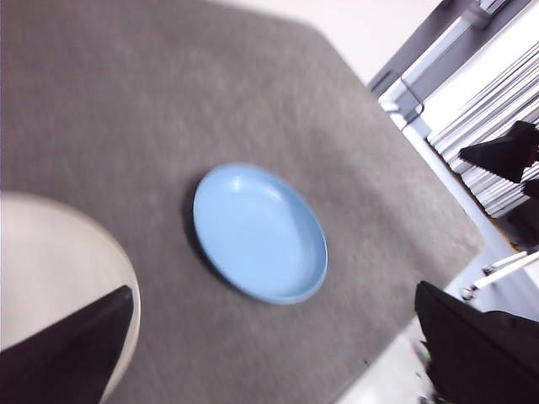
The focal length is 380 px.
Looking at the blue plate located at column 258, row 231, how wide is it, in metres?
0.199 m

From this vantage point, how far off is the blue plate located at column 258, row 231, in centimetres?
50.9 cm

